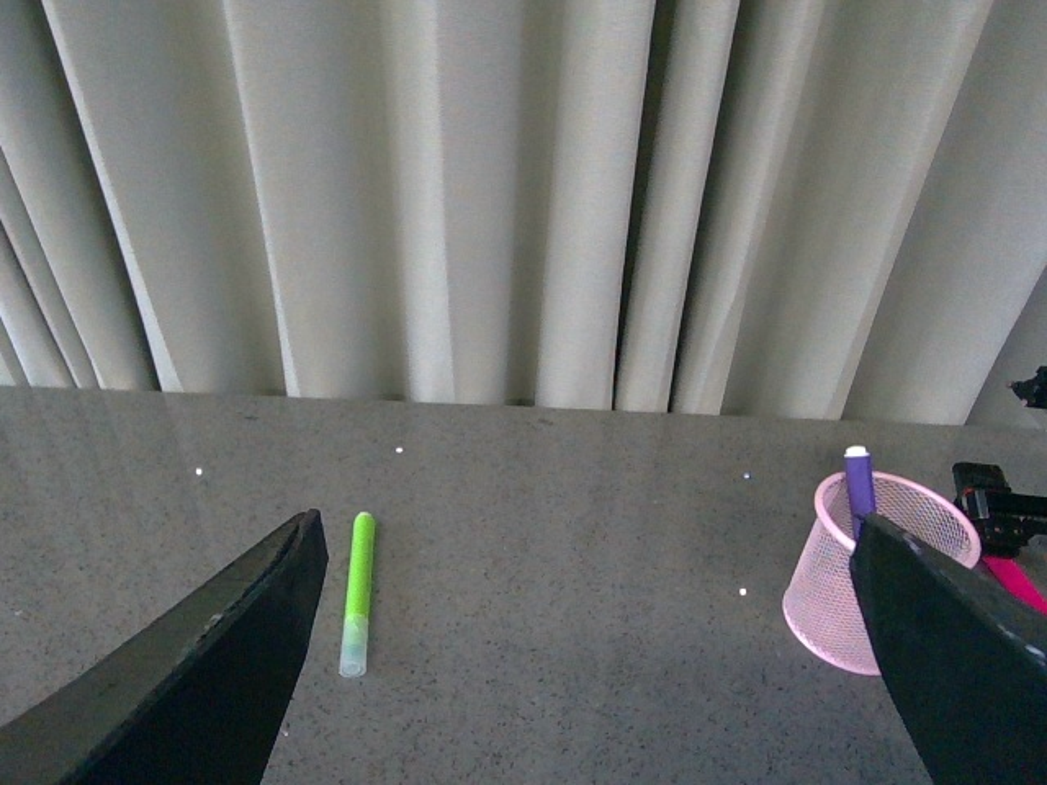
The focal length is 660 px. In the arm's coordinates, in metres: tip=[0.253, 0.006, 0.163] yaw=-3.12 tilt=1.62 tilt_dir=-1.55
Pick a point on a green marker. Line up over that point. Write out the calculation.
Green marker: at (357, 569)
Spot straight below the gripper: below the picture
Error right in the picture ≈ -0.114 m
Error up in the picture ≈ 0.265 m
Picture right, in the arm's axes = (cos(yaw), sin(yaw)) = (cos(-3.12), sin(-3.12)) = (-1.000, -0.022)
Picture up, in the arm's axes = (-sin(yaw), cos(yaw)) = (0.022, -1.000)
Move = error right * picture right + error up * picture up = -0.114 * (-1.000, -0.022) + 0.265 * (0.022, -1.000) = (0.120, -0.262) m
Target = tip + move = (0.253, 0.006) + (0.120, -0.262) = (0.373, -0.256) m
Distance to move = sqrt(0.120^2 + (-0.262)^2) = 0.288 m
Lined up already (within 0.02 m)? 0.288 >= 0.02, so no
